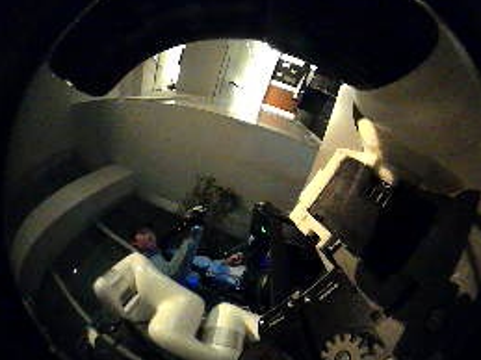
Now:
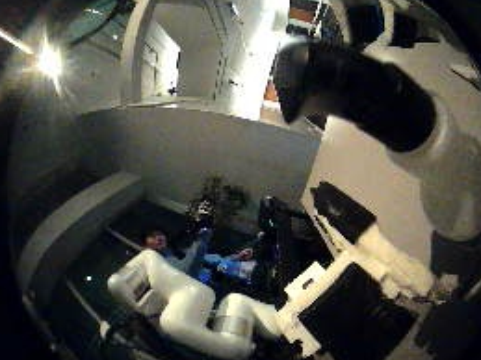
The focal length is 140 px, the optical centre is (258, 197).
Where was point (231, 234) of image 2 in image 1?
[220, 236]
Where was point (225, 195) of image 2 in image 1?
[217, 197]
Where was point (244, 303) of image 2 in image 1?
[235, 314]
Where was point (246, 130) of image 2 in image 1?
[243, 133]
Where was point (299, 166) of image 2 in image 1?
[295, 172]
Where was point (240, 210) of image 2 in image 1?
[231, 212]
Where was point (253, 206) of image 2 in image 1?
[244, 209]
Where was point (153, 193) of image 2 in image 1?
[144, 189]
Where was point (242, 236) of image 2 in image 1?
[232, 239]
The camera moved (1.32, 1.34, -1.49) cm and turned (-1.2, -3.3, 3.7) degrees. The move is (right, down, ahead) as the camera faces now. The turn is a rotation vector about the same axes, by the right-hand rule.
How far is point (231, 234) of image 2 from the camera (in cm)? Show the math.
Match in image 1: (220, 236)
Lens distortion: small
With the camera's turn undone = (220, 236) rotated by (1.2, 3.3, -3.7) degrees = (231, 234)
Parallax in x = 231 - 231 = 0 px, too small to triangulate
Depth by eye ~ 244.3 cm
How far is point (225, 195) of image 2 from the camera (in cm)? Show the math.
Match in image 1: (217, 197)
Lens distortion: small
With the camera's turn undone = (217, 197) rotated by (1.2, 3.3, -3.7) degrees = (226, 196)
Parallax in x = 226 - 225 = 1 px, too small to triangulate
Depth by eye ~ 220.5 cm
